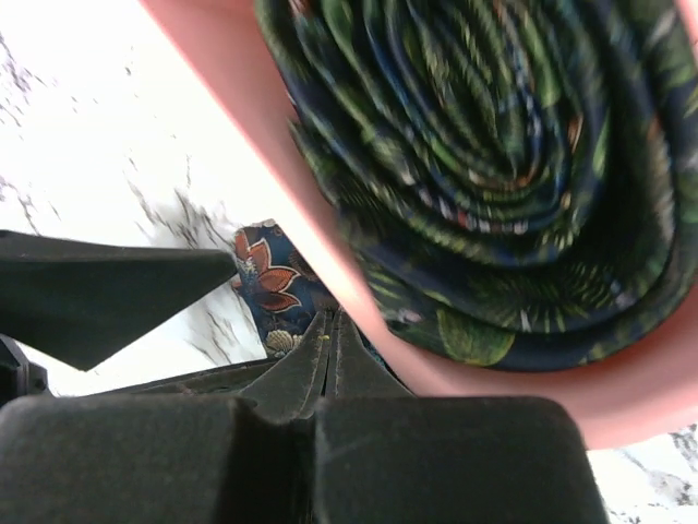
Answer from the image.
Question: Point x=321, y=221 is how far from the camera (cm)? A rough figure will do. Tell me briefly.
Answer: In camera coordinates, point x=321, y=221 has a depth of 8 cm.

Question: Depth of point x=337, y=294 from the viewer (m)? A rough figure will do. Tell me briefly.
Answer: The camera is separated from point x=337, y=294 by 0.08 m.

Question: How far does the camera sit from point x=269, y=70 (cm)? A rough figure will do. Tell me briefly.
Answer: Point x=269, y=70 sits 10 cm from the camera.

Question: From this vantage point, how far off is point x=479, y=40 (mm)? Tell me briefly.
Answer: The depth of point x=479, y=40 is 89 mm.

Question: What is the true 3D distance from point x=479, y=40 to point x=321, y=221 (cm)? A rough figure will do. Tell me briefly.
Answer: The actual distance between point x=479, y=40 and point x=321, y=221 is close to 5 cm.

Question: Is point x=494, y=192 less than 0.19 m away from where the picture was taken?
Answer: yes

